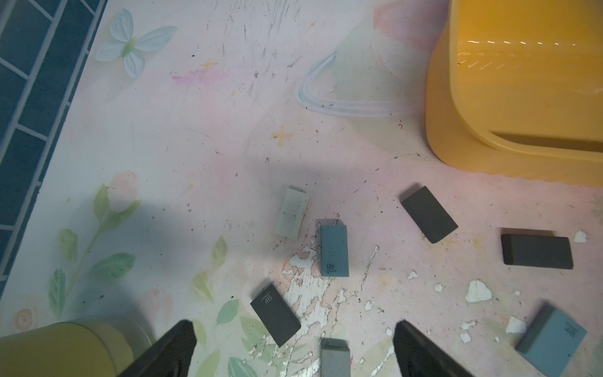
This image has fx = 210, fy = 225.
Input: Given 600 millimetres, is the spot at pixel (51, 285) nearer the camera than that? (yes/no)
Output: Yes
Input: Tell me how far into the scene the spot at pixel (306, 174) sits, measured from the camera.
Output: 221 millimetres
Input: How far is the spot at pixel (226, 334) from me, looking through this camera?
Output: 198 millimetres
Input: I want to know how far the spot at pixel (415, 187) is from the camera.
Output: 206 millimetres
